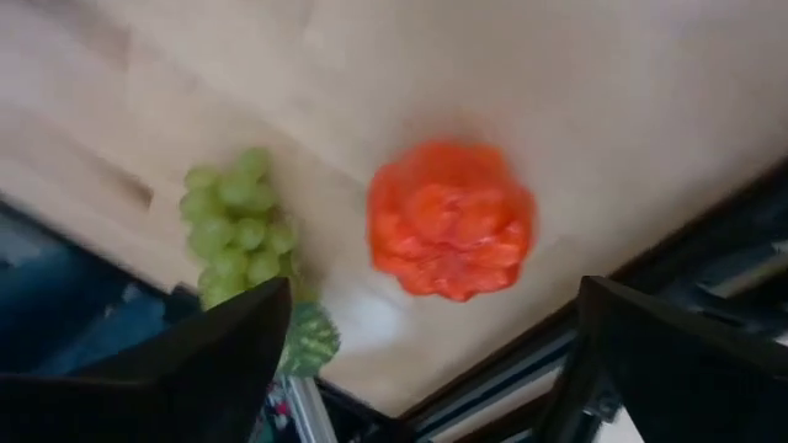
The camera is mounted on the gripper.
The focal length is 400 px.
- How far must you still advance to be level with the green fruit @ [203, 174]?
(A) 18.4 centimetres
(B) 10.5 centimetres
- B
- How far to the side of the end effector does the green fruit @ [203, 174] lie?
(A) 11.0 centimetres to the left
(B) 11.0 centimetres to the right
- A
